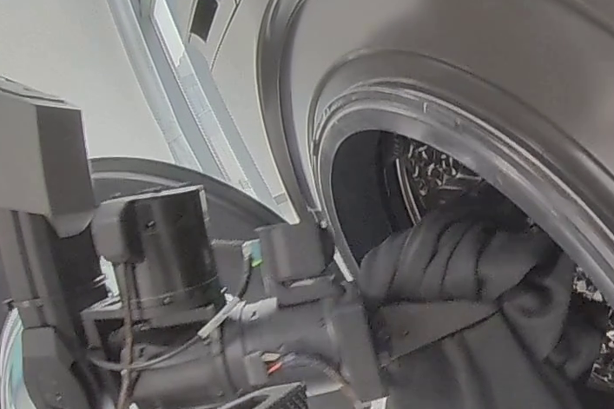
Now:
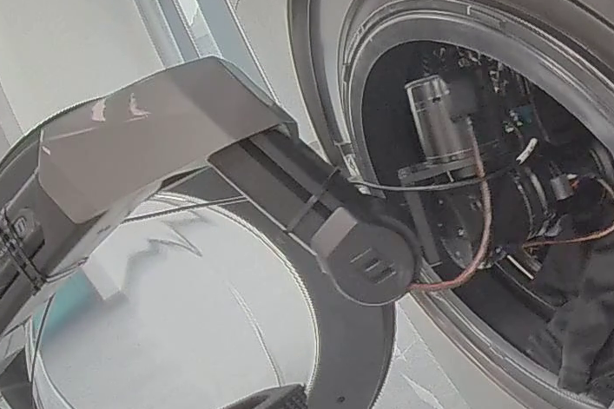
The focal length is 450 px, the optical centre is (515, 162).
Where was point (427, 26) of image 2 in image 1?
[386, 117]
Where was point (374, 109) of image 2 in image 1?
[344, 185]
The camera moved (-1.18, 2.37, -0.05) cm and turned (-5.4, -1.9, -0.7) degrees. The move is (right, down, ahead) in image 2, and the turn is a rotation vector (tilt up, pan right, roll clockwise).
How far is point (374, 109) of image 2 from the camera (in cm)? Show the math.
In image 1: (344, 185)
Lens distortion: too large to triangulate
Depth by eye ≈ 33.5 cm
